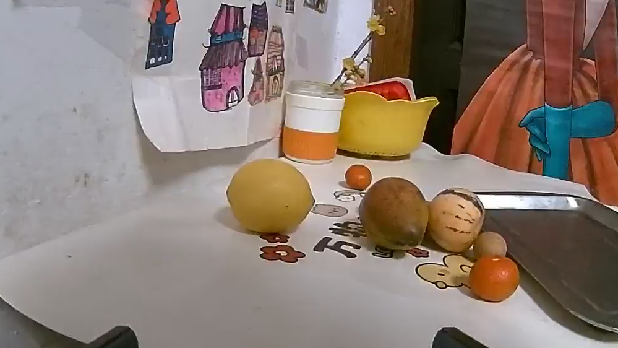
(1) Bucketing x into two bins where bin 0 is the left half, which does the part of the steel tray at (612, 272) fall in, column 0 or column 1?
Solution: column 1
(2) Pulling the steel tray at (612, 272) toward the side edge of the photo it's farthest from: left or right?
Solution: left
